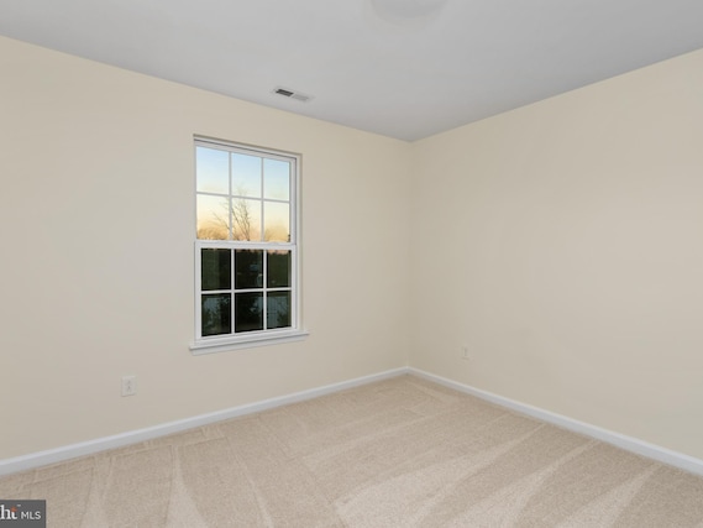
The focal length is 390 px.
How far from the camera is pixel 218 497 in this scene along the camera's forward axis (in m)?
2.05

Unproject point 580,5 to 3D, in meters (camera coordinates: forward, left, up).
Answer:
(1.87, -1.11, 1.26)

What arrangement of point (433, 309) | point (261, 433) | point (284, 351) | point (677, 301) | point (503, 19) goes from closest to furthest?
1. point (503, 19)
2. point (677, 301)
3. point (261, 433)
4. point (284, 351)
5. point (433, 309)

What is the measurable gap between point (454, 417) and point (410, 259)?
5.67 ft

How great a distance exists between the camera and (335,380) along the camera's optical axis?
3.68 m

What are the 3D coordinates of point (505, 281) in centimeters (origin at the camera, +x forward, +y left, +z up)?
(330, -133, -15)

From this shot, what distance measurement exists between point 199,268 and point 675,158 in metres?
3.27

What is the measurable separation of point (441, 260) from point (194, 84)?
2.62 meters

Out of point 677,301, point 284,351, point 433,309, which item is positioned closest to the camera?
point 677,301

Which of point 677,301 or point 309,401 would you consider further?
point 309,401

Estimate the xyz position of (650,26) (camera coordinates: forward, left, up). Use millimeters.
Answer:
(2022, -1577, 1251)

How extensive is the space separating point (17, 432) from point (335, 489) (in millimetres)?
1921

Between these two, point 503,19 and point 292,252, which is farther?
point 292,252

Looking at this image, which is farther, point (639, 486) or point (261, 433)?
point (261, 433)

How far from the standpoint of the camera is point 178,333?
2.85 m

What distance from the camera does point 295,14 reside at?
1971 millimetres

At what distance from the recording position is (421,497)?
2055mm

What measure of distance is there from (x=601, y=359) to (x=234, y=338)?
2.73m

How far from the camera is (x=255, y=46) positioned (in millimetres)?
2272

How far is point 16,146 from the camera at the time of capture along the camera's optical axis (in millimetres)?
2286

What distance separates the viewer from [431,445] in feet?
8.56

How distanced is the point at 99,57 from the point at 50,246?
1213 millimetres

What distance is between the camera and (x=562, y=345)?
2924 mm
